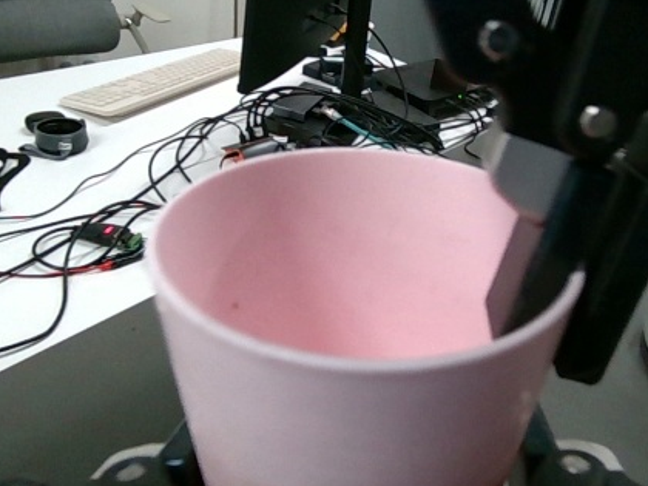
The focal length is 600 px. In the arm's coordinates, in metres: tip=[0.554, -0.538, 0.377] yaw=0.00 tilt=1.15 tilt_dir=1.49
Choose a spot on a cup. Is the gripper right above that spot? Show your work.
Cup: pixel (346, 337)
Where the gripper would land: (374, 429)
Gap right in the image ≈ -0.011 m
Gap up in the image ≈ 0.004 m
Image right, in the arm's axes = (cos(yaw), sin(yaw)) = (cos(0.00), sin(0.00)) = (1.000, 0.000)
Image up, in the arm's axes = (-sin(yaw), cos(yaw)) = (0.000, 1.000)
Move = gap right · image right + gap up · image up = -0.011 · (1.000, 0.000) + 0.004 · (0.000, 1.000) = (-0.011, 0.004) m
Goal = tip + move = (0.554, -0.538) + (-0.011, 0.004) = (0.543, -0.534) m
Distance to move = √((-0.011)² + 0.004²) = 0.012 m
Lined up (within 0.02 m)? 0.012 < 0.02, so yes
